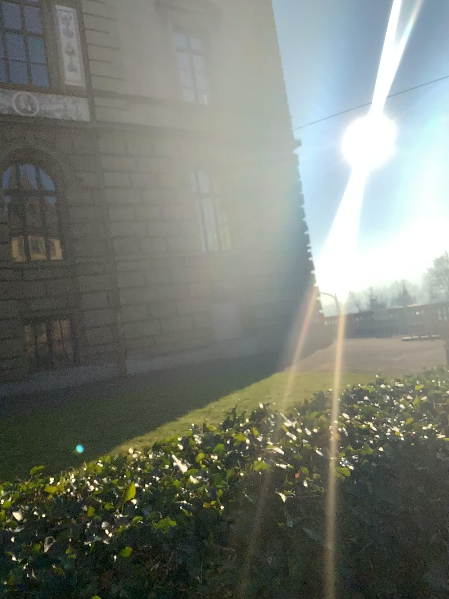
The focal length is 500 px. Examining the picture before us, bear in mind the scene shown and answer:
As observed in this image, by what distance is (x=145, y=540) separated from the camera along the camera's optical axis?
123 centimetres

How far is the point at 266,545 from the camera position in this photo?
1.30 meters

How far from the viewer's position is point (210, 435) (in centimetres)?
182

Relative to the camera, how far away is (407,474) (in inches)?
62.8

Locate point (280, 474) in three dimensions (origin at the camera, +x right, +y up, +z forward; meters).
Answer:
(0.17, -0.55, 1.51)

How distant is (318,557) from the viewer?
131 cm

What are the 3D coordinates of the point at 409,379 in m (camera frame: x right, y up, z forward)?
(0.87, -0.40, 2.35)

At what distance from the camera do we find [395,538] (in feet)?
4.73

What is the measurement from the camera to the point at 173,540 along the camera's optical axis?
125cm

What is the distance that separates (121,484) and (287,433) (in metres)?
0.65

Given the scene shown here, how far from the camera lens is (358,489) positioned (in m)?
1.49

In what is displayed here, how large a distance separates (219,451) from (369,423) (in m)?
0.59

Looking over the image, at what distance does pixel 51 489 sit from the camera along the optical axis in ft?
4.74

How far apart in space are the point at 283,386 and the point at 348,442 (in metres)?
0.84

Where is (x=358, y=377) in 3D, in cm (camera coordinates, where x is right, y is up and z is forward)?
(67, -42, 250)

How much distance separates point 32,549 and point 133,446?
0.65 meters
